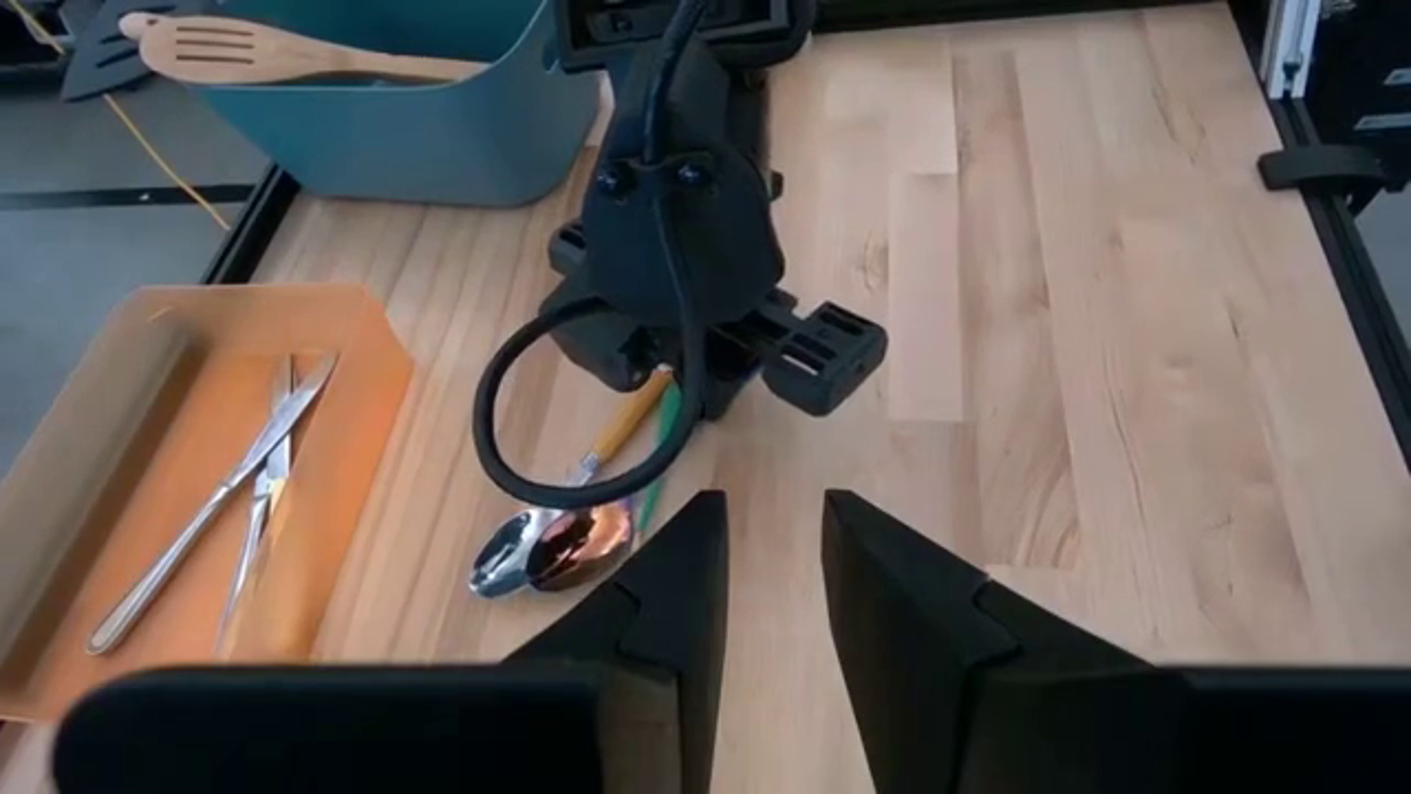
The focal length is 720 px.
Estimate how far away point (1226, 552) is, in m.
0.335
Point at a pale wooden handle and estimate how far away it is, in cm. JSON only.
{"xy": [609, 448], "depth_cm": 41.3}
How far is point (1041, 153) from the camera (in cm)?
48.1
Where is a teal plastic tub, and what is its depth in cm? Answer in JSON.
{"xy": [472, 142], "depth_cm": 47.0}
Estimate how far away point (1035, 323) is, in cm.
41.5
